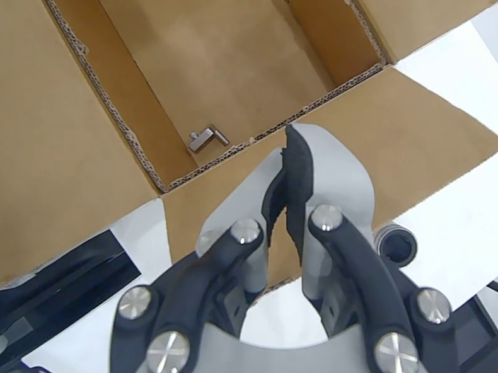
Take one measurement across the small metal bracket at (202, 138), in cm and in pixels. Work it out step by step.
True size ≈ 4.1 cm
Edges: (190, 141), (222, 134)
Size in the image = √((222 - 190)² + (141 - 134)²) = 33 px
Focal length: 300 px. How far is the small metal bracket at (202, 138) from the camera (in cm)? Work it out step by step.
Distance from the camera = focal length × true size / size in the image = 300 × 4.1 / 33 = 37.3 cm
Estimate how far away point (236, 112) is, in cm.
40.6
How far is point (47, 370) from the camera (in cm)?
58.3
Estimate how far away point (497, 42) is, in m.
1.114
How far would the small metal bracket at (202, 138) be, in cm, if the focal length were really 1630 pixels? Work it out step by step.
Distance from the camera = focal length × true size / size in the image = 1630 × 4.1 / 33 = 202.5 cm
